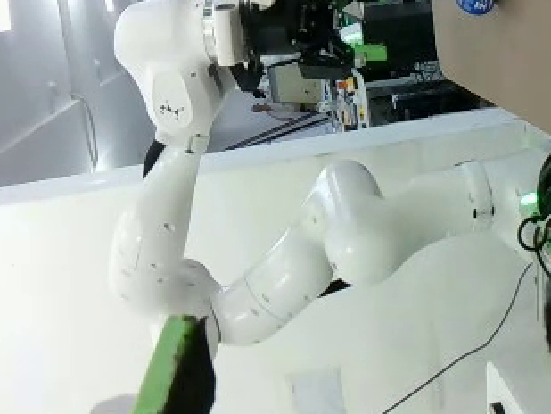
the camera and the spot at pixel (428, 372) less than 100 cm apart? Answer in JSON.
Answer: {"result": false}
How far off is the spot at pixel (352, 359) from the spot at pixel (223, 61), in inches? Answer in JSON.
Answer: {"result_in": 63.2}
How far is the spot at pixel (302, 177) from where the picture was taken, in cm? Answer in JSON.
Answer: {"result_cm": 196.5}
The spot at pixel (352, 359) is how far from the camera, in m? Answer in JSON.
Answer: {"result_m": 2.142}
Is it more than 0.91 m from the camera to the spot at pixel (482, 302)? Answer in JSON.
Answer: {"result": true}
